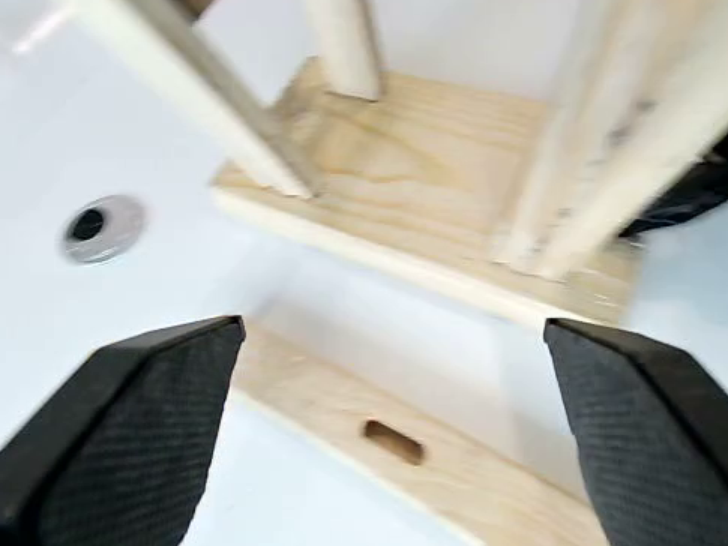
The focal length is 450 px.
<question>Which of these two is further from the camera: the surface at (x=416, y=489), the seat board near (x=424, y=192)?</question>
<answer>The seat board near (x=424, y=192)</answer>
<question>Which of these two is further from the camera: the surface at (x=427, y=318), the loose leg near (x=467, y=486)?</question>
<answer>The surface at (x=427, y=318)</answer>
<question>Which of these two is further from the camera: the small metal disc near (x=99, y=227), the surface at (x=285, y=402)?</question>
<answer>The small metal disc near (x=99, y=227)</answer>
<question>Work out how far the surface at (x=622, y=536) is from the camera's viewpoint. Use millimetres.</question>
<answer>About 67 mm</answer>
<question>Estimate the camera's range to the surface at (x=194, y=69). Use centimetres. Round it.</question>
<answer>About 16 cm</answer>
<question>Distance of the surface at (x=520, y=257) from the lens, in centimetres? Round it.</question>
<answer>About 20 cm</answer>
